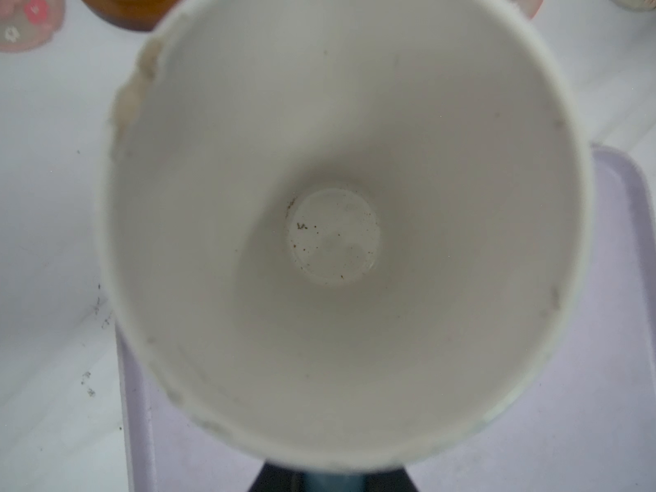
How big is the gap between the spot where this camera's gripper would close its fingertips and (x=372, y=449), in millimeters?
53

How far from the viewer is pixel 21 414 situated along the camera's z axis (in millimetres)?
186

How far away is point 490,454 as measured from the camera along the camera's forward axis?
198mm

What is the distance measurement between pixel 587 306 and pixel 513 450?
113 millimetres

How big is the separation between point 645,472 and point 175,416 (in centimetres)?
33.8

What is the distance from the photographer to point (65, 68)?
19.5cm

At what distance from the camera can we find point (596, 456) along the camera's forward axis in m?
0.202

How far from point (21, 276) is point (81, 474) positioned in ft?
0.423

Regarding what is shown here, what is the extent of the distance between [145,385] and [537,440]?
0.908 ft

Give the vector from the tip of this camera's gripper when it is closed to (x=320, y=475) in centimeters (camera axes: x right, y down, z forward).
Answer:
(-0.2, -0.4, -3.7)

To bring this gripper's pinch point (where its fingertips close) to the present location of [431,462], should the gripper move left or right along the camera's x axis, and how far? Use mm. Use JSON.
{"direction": "right", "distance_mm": 73}

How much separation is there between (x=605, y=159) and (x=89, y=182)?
0.379 m

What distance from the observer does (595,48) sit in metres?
0.215

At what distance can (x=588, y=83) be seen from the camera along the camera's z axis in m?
0.214

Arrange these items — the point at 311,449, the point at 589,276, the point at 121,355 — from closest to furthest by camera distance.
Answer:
the point at 311,449, the point at 121,355, the point at 589,276

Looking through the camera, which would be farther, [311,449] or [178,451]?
[178,451]

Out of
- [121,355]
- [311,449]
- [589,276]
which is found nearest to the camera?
[311,449]

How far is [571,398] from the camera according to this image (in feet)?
0.663

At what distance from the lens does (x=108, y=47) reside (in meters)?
0.197

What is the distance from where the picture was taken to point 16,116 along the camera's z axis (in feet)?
0.630

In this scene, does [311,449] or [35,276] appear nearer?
[311,449]

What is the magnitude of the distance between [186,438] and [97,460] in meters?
0.059

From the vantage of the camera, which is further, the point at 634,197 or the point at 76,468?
the point at 634,197

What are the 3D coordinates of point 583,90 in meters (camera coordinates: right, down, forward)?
(0.204, -0.116, 0.214)

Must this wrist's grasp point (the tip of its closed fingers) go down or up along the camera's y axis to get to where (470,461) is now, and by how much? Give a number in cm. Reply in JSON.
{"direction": "down", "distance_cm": 9.4}

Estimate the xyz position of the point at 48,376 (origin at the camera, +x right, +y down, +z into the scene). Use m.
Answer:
(-0.186, 0.081, 0.188)

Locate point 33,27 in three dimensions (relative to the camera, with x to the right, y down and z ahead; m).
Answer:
(-0.206, -0.143, 0.193)
